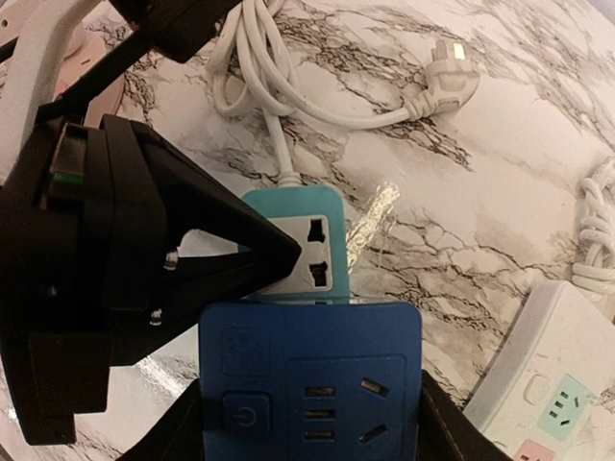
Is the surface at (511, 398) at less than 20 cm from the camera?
yes
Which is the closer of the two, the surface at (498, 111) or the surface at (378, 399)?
It looks like the surface at (378, 399) is nearer.
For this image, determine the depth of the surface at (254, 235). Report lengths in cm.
10.9 cm from the camera.
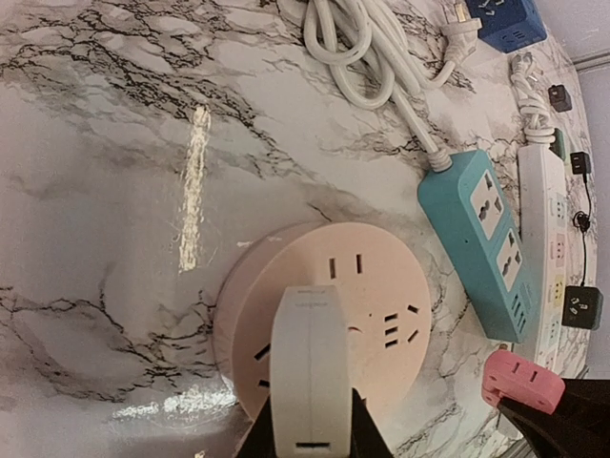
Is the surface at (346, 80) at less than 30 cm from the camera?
yes
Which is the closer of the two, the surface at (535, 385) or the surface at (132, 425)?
It looks like the surface at (132, 425) is nearer.
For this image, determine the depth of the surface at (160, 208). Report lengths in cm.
11.9 cm from the camera.
